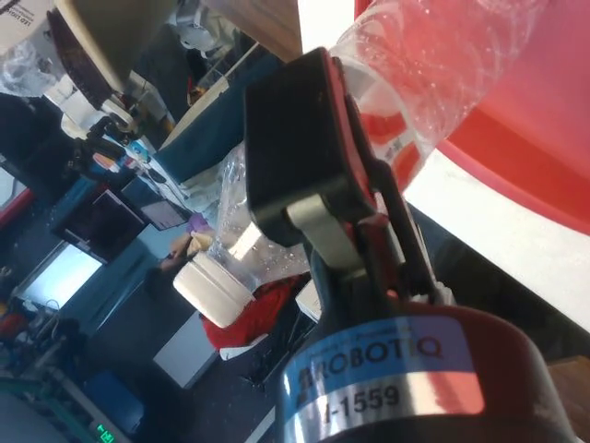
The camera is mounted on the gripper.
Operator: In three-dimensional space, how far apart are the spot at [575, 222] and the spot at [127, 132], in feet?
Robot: I get 6.1 feet.
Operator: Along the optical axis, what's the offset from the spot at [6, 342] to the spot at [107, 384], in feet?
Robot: Estimated 2.0 feet.
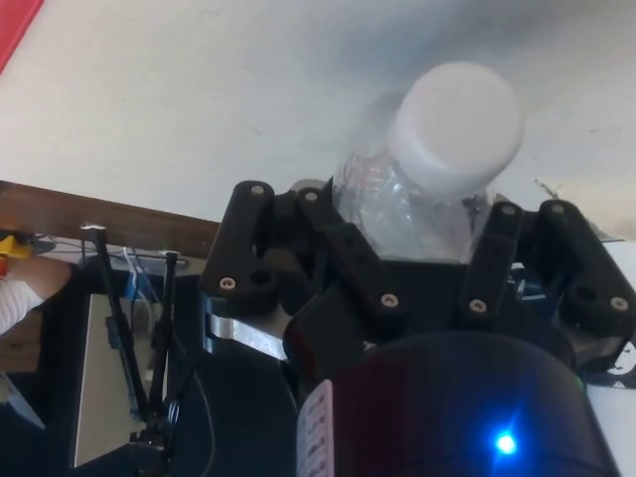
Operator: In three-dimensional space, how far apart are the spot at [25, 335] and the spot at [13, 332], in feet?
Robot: I get 0.2 feet.
